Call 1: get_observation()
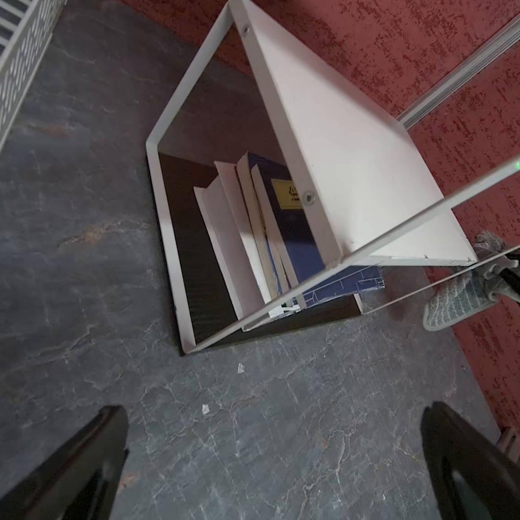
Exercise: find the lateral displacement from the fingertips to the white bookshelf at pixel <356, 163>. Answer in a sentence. It comes to 0.059 m to the right.
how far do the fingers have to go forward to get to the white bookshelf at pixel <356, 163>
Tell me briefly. About 0.162 m.
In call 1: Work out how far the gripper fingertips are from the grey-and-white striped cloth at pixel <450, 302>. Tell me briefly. 0.444 m, roughly.
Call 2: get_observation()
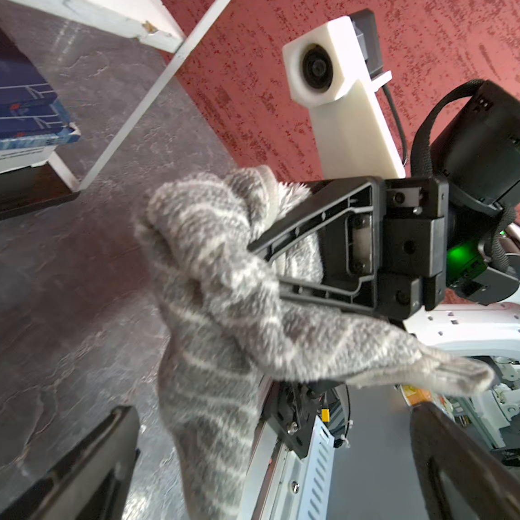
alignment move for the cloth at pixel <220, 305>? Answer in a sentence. Move 0.017 m to the left and 0.029 m up to align with the cloth at pixel <220, 305>.
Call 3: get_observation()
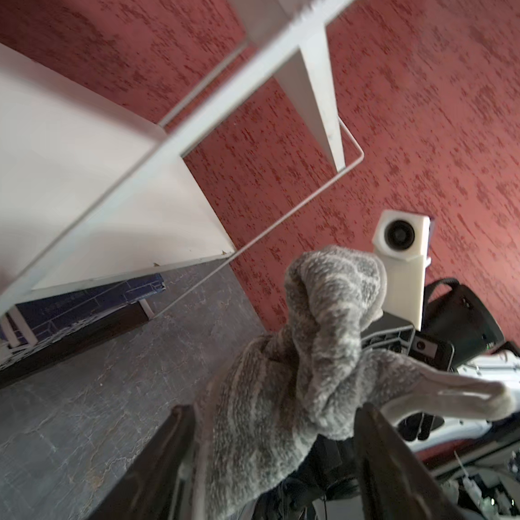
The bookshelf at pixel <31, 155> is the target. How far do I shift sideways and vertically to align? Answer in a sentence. I'd say 0.158 m to the left and 0.047 m up.
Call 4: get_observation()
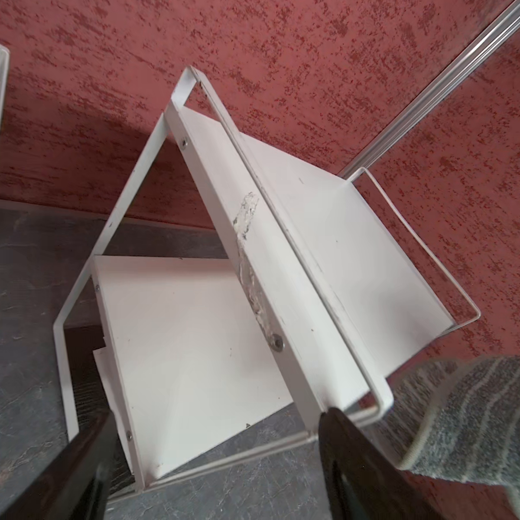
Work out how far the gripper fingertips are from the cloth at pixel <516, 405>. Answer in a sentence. It's 0.198 m.
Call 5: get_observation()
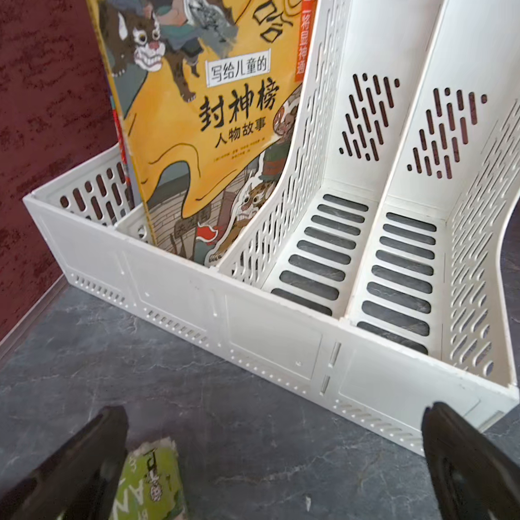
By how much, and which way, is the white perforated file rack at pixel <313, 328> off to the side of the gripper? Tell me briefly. Roughly 0.021 m to the right.
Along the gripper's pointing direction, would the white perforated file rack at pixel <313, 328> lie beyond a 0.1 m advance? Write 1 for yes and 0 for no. 0
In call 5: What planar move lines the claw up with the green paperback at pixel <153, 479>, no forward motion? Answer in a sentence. Move the gripper 0.064 m to the left and 0.087 m down.
